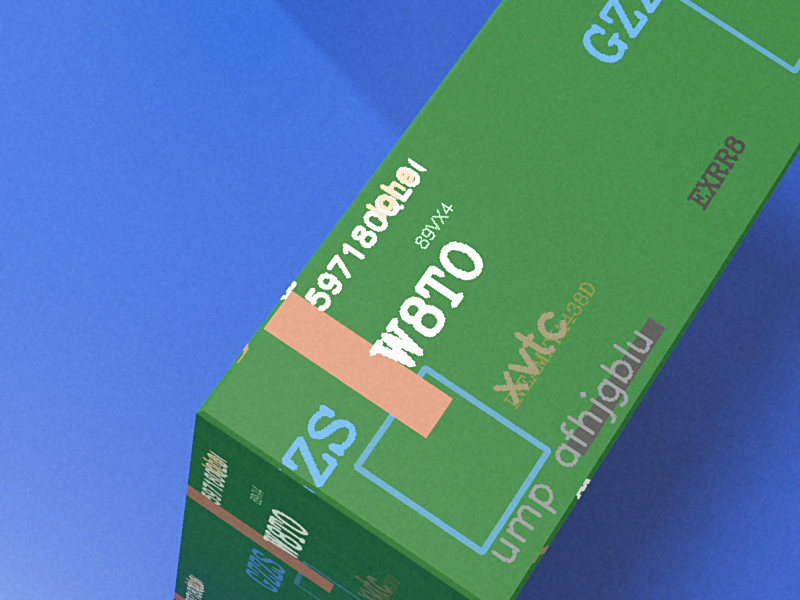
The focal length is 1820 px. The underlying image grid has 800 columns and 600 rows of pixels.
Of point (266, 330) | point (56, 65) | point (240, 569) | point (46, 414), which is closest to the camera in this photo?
point (266, 330)

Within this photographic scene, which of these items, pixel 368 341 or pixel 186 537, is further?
pixel 186 537

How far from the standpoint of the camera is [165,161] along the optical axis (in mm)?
537

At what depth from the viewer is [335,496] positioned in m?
0.29

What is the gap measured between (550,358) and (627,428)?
0.23 meters

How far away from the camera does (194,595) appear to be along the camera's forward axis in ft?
1.40

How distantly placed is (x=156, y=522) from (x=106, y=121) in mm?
121

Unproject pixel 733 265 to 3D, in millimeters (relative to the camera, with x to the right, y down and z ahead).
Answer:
(101, -10, 551)

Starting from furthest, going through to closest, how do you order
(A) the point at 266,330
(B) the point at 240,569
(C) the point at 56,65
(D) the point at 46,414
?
(C) the point at 56,65 > (D) the point at 46,414 > (B) the point at 240,569 > (A) the point at 266,330

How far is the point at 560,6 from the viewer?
1.078 feet

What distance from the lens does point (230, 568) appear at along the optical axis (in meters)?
0.38

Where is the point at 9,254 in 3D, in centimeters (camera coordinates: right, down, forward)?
(-11.1, -1.3, 52.0)

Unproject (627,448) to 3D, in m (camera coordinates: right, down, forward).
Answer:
(0.066, 0.043, 0.526)

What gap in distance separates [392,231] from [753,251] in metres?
0.27

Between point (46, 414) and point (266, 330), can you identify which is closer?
point (266, 330)

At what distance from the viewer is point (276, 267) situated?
530mm

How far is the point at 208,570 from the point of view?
1.293ft

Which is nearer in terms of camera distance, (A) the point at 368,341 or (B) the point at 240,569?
(A) the point at 368,341

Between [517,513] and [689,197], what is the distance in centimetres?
6.6

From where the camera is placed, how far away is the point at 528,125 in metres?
0.32

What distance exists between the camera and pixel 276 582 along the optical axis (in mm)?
364

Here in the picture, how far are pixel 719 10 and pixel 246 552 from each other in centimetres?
13.7
